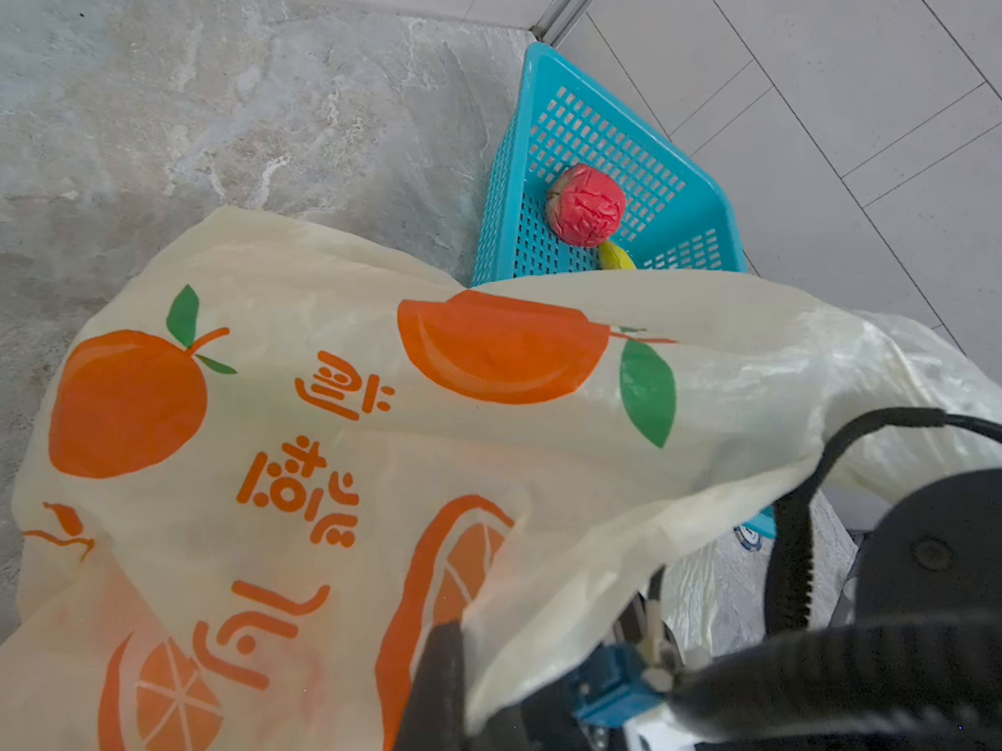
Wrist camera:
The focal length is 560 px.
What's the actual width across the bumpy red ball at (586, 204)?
Probably around 78 millimeters.

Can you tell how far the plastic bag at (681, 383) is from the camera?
I'd say 138 millimeters.

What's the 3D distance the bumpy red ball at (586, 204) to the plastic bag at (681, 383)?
It comes to 443 millimeters.

